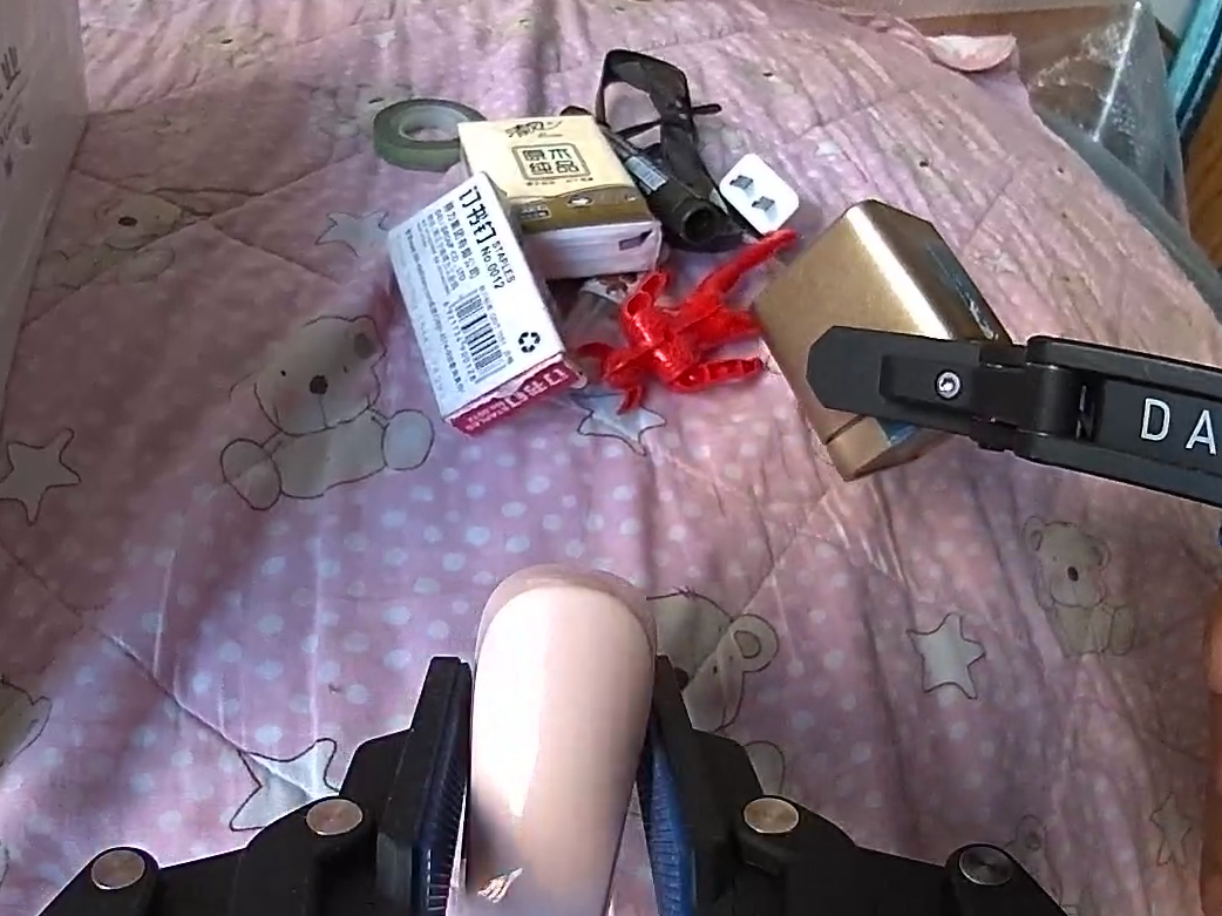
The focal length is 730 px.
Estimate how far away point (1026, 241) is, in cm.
37.5
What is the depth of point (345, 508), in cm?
17.7
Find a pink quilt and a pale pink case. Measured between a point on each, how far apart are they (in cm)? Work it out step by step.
Pink quilt: at (319, 560), depth ≈ 16.7 cm
Pale pink case: at (554, 747), depth ≈ 8.7 cm
Offset in the image plane ≈ 5.7 cm
Depth offset = 16.7 - 8.7 = 8.0 cm
Straight-line distance = √(offset in the image plane² + depth offset²) = √(5.7² + 8.0²) = 9.8 cm
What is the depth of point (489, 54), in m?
0.345
